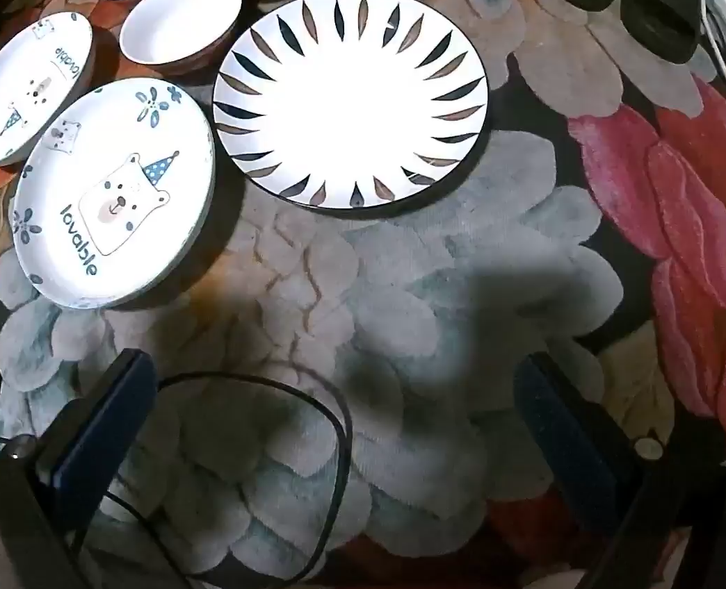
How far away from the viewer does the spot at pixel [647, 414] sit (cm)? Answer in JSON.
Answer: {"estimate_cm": 25.8}
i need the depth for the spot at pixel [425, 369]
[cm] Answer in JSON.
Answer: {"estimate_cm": 27.0}
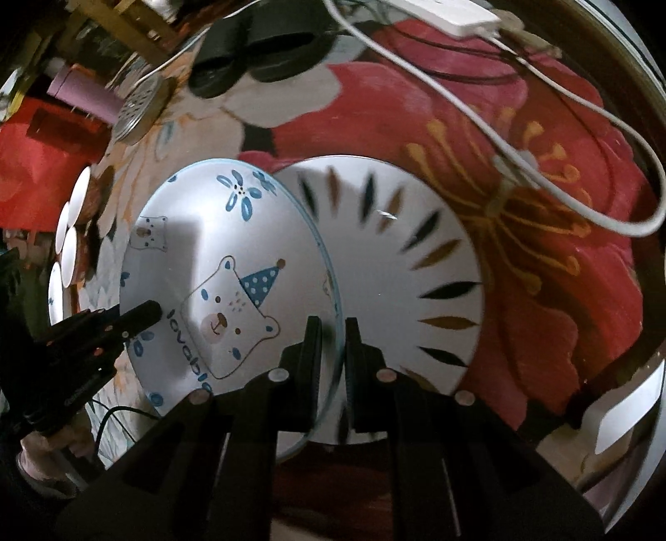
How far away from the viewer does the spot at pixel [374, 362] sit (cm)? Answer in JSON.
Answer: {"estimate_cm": 8.7}
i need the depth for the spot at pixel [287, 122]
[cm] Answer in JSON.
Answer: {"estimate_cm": 21.6}
